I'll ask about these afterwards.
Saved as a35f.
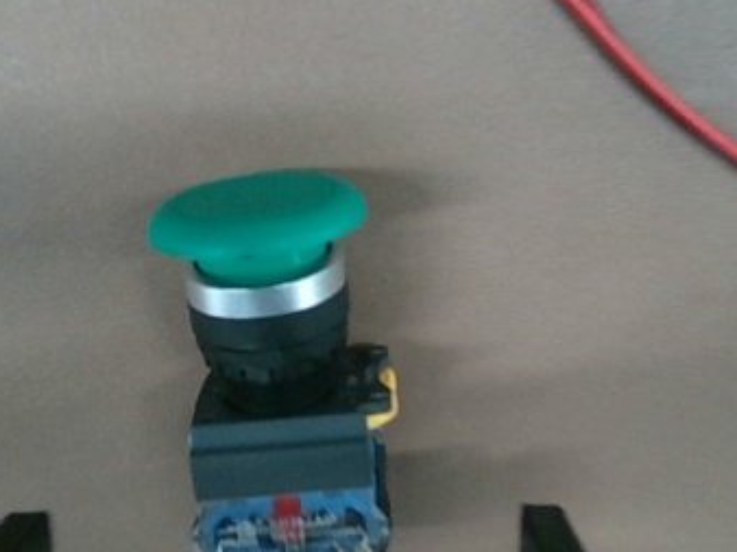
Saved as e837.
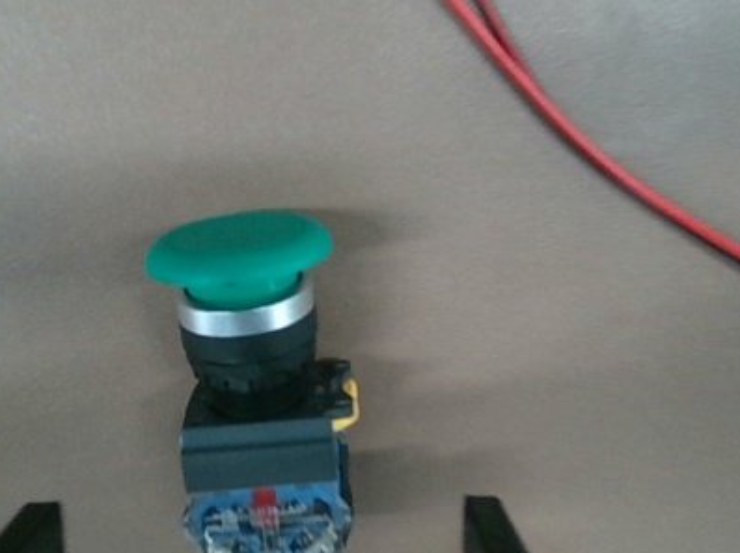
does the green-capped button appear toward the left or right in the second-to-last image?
left
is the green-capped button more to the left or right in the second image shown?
left
